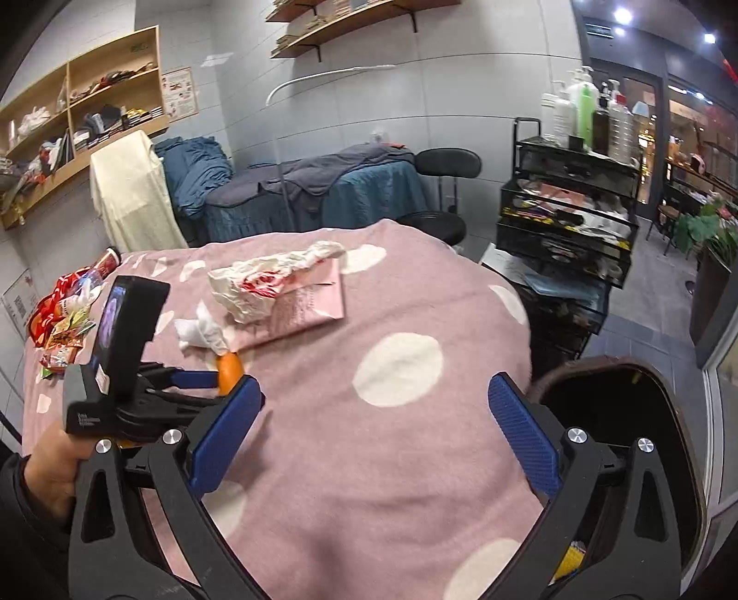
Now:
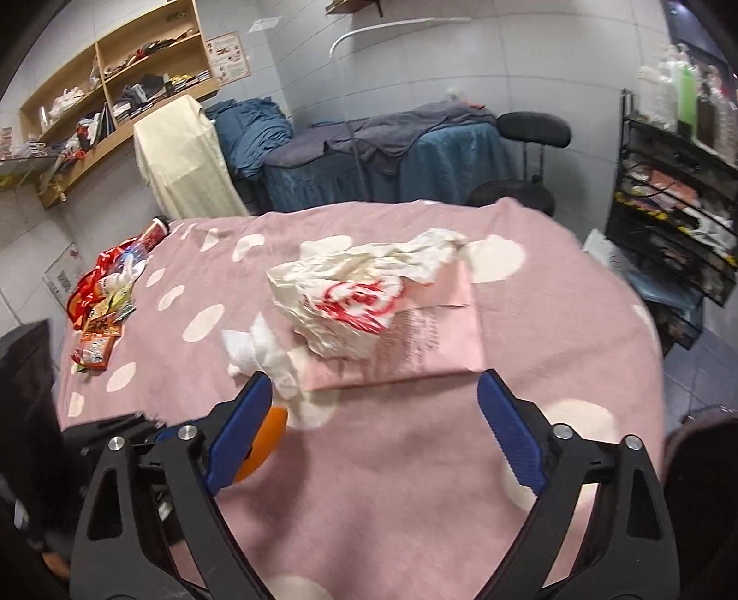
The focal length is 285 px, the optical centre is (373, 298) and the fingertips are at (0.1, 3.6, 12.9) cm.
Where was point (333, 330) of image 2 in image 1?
[248, 300]
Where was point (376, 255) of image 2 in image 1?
[279, 259]
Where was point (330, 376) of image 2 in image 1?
[248, 338]
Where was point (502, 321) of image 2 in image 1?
[361, 292]
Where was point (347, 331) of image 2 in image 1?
[256, 298]
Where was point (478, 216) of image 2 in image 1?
[359, 233]
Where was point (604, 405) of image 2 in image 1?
[431, 336]
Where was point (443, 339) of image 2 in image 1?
[317, 303]
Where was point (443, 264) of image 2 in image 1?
[317, 257]
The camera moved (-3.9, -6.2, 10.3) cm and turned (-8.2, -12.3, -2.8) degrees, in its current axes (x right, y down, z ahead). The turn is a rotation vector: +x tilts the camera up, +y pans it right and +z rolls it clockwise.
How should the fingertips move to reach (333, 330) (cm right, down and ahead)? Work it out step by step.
Same point in image 1: (248, 300)
Lens distortion: small
With the camera's turn undone = (248, 300) rotated by (8.2, 12.3, 2.8) degrees = (316, 256)
Parallax in y = 256 − 330 = -74 px
Pixels from centre = 256 − 298 = -42 px
Depth = (focal length × move down − pixels from centre × move ahead) / parallax = (285 × (-6.2) − (-42) × 10.3) / (-74) = (-1767 − (-432.6)) / (-74) = -1334.4 / (-74) = 18.0 cm
Right of the camera = (x − centre x) × depth / focal length = (333 − 373) × 18.0 / 285 = -2.5 cm
Down from the camera = (y − centre y) × depth / focal length = (330 − 298) × 18.0 / 285 = 2.0 cm
From the fingertips = (right, down, depth) − fingertips = (-2.5, 2.0, 18.0) − (0.1, 3.6, 12.9) = (-2.6, -1.6, 5.1) cm
Between the fingers? no
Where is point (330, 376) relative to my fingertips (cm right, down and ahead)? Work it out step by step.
Same point in image 1: (248, 338)
Lens distortion: small
With the camera's turn undone = (248, 338) rotated by (8.2, 12.3, 2.8) degrees = (316, 291)
Parallax in y = 291 − 376 = -85 px
Pixels from centre = 291 − 298 = -7 px
Depth = (focal length × move down − pixels from centre × move ahead) / parallax = (285 × (-6.2) − (-7) × 10.3) / (-85) = (-1767 − (-72.1)) / (-85) = -1694.9 / (-85) = 19.9 cm
Right of the camera ≈ -3.2 cm
Down from the camera ≈ 5.7 cm
From the fingertips = (right, down, depth) − fingertips = (-3.2, 5.7, 19.9) − (0.1, 3.6, 12.9) = (-3.3, 2.1, 7.0) cm
Between the fingers? no
